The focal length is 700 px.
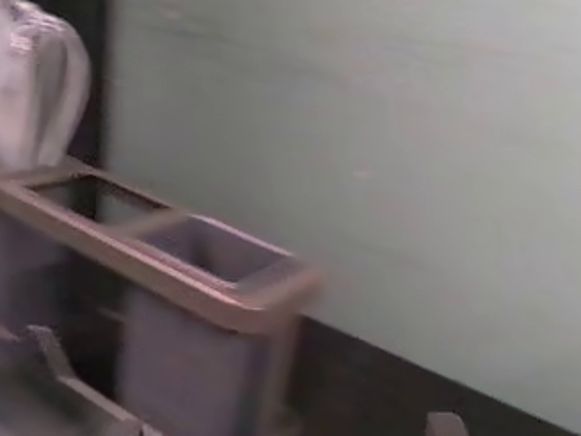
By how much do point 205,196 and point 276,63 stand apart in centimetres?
22.6

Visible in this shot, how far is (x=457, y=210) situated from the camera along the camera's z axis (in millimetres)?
824

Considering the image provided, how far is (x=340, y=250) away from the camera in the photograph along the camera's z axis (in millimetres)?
913

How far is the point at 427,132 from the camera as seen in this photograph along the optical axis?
0.818 meters

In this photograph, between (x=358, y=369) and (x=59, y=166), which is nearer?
(x=59, y=166)

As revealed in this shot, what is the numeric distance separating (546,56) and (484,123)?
0.095m

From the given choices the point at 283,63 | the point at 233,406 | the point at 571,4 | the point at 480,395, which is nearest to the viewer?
the point at 233,406

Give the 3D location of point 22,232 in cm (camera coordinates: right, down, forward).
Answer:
(-14.4, 0.8, 36.7)

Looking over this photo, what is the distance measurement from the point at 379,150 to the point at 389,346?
0.252 metres

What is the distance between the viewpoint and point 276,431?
1.070ft

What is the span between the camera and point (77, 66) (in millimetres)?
359

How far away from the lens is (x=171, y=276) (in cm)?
28.4

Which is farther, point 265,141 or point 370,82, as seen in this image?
point 265,141

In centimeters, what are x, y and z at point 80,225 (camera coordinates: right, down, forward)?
(-9.5, 0.3, 31.0)

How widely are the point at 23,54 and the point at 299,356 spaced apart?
0.306m

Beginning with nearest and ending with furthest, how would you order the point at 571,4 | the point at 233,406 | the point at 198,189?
the point at 233,406 → the point at 571,4 → the point at 198,189

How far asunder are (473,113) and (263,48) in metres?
0.277

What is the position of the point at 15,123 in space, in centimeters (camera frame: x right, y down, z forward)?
(-14.7, -5.0, 36.2)

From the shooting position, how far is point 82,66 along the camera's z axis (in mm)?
359

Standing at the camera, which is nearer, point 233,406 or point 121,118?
point 233,406

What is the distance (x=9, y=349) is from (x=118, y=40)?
711mm

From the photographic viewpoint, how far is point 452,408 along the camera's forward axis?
51.6 cm

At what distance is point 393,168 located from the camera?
33.45 inches
